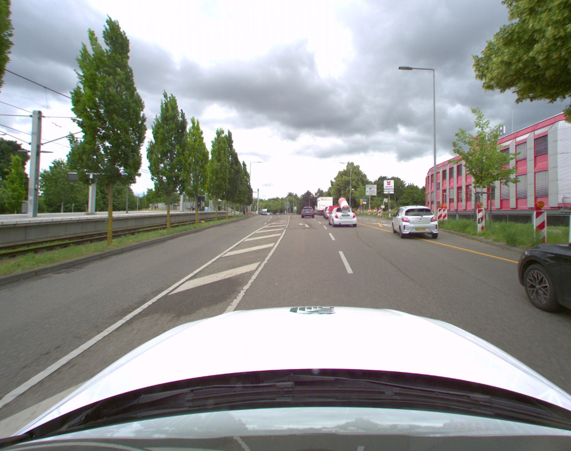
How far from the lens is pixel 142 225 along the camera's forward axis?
25.0 m

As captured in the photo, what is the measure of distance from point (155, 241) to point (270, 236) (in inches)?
193

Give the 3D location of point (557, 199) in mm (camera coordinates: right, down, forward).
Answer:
(20362, -1903, 18616)

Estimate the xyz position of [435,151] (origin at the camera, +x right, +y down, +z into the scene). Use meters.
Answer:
(10.62, -5.17, 18.05)

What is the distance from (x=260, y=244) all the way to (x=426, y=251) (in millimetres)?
6012

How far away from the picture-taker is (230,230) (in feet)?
57.0

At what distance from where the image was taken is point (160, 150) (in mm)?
15938

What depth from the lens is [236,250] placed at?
30.9 feet

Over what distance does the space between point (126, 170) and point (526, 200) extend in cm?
2915

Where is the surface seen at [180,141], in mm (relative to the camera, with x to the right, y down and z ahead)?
(-6033, -4844, 16024)

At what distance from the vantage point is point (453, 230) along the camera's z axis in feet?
44.8

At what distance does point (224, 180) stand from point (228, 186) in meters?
4.87

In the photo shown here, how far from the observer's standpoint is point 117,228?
21.1 meters

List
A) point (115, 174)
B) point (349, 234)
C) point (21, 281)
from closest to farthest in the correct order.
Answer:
point (21, 281) → point (115, 174) → point (349, 234)

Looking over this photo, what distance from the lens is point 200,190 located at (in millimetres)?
21931

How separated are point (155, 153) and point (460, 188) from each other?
34.4 m

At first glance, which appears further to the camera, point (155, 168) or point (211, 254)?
point (155, 168)

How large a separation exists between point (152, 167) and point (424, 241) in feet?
51.7

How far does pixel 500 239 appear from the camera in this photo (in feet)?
31.0

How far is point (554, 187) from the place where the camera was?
1879 centimetres

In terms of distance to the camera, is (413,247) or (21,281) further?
(413,247)

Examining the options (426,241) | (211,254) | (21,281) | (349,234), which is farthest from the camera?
(349,234)

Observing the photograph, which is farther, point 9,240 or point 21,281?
point 9,240
